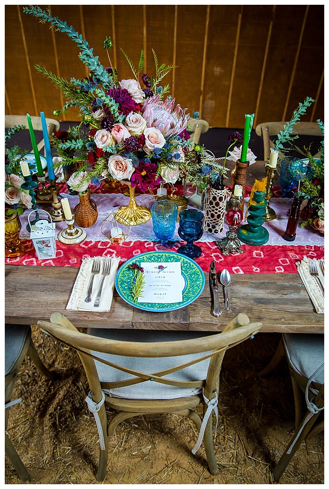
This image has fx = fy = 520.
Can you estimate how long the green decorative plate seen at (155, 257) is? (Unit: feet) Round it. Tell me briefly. Best guess, 1 ft.
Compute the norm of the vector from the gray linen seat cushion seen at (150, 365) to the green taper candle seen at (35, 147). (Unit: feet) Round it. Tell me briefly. It comes to 3 ft.
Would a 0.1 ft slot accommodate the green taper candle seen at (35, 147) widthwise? yep
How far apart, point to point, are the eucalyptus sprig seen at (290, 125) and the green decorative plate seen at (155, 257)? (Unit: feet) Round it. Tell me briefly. Straight line: 2 ft.
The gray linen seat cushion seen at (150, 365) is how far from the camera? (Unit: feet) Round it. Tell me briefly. The gray linen seat cushion seen at (150, 365) sits about 5 ft away.
